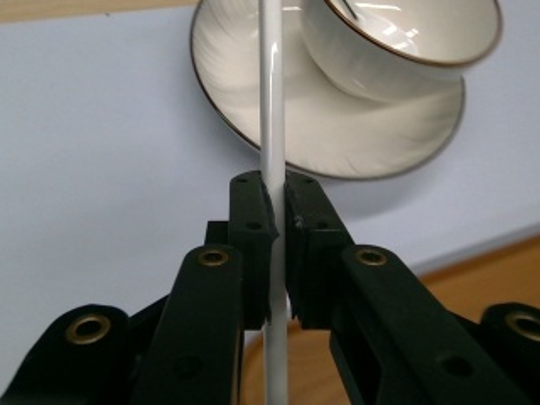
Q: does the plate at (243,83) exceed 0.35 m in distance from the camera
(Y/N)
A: N.
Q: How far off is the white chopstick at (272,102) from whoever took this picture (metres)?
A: 0.103
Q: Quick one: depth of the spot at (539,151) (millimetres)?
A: 283
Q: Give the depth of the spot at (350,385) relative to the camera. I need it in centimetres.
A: 7.5
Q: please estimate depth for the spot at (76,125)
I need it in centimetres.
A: 21.2
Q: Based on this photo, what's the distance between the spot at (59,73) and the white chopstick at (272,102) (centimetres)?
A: 18.8
